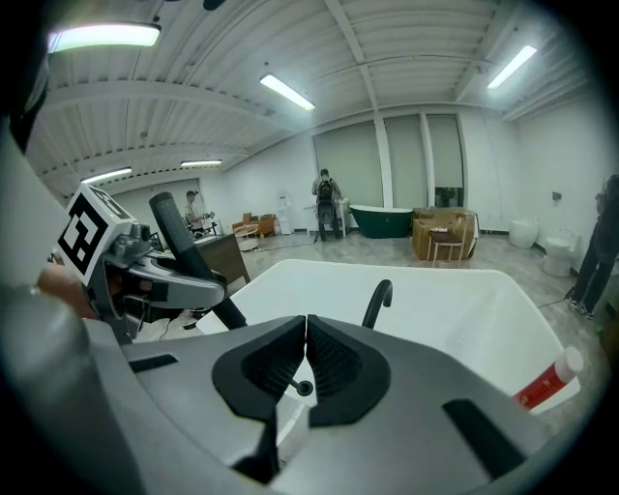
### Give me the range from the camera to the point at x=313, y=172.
137.0 inches

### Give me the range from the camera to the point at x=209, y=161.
125.6 inches

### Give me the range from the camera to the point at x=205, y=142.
105.5 inches

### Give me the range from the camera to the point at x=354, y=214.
111.6 inches

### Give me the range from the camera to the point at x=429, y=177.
90.7 inches

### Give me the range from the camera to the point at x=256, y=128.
109.2 inches

